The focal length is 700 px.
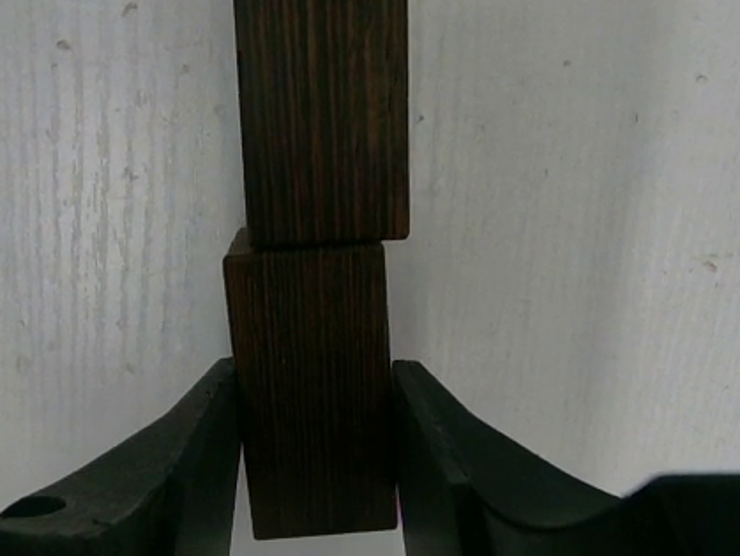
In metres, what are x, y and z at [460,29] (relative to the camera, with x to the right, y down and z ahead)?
(0.018, -0.051, 0.144)

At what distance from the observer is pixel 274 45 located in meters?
0.119

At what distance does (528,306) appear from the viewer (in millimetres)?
164

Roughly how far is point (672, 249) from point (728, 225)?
1.4cm

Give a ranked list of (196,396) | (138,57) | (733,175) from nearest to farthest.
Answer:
(196,396) < (138,57) < (733,175)

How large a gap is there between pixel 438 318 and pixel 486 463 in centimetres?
7.5

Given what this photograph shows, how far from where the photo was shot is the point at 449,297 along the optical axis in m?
0.161

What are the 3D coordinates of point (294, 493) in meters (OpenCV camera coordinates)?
(-0.015, 0.042, 0.136)

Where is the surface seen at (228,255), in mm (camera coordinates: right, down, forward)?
(-26, -4, 126)

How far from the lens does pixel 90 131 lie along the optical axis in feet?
0.455

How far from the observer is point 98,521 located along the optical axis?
6.1 cm

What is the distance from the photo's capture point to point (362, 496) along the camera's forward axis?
0.450ft

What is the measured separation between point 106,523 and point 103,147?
9.9 cm

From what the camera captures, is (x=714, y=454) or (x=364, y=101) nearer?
(x=364, y=101)

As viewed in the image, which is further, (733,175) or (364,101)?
(733,175)

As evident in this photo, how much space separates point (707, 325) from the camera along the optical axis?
0.563ft

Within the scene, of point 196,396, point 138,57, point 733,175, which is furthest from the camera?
point 733,175

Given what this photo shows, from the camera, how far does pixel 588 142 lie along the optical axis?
0.155 metres

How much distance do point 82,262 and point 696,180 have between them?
138 millimetres

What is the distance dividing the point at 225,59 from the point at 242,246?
3.9 centimetres

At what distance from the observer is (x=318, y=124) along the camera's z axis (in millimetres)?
124

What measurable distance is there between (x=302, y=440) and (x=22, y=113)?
0.285 feet

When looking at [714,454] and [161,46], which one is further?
[714,454]
